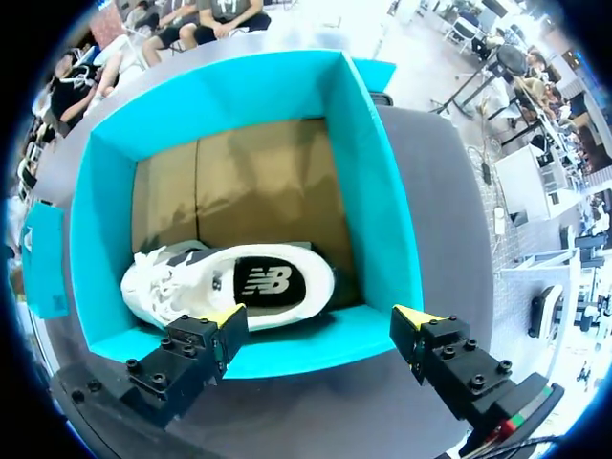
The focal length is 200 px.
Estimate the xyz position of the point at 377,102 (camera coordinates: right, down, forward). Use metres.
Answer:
(0.282, -0.650, 0.804)

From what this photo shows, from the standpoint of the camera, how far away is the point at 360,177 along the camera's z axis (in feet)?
0.663

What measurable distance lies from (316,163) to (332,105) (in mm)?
88

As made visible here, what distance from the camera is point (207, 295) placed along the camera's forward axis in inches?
6.00

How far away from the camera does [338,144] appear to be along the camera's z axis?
0.248 metres

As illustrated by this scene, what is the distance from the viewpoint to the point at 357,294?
0.863ft

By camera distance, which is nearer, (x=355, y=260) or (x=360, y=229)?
(x=360, y=229)

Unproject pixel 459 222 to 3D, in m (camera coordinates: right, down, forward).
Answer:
(0.258, -0.024, 0.307)

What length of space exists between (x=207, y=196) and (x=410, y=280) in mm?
269

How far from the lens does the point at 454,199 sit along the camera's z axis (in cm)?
31.2

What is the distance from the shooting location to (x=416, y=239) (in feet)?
0.955

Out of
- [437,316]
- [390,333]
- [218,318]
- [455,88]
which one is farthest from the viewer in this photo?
[455,88]

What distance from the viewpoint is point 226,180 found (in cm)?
25.7

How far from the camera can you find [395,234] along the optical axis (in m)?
0.152

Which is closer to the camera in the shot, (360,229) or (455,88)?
(360,229)

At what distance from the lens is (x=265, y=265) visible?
0.677 ft

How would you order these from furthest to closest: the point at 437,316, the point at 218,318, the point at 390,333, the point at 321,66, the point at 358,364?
the point at 437,316 > the point at 358,364 > the point at 321,66 > the point at 390,333 > the point at 218,318

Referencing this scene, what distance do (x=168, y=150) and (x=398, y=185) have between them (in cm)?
34.6

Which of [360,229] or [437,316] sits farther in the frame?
[437,316]

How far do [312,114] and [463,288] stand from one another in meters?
0.398

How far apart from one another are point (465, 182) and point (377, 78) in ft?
2.248

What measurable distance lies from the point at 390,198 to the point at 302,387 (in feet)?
0.946

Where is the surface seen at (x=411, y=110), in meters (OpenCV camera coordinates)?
(0.191, -0.259, 0.328)
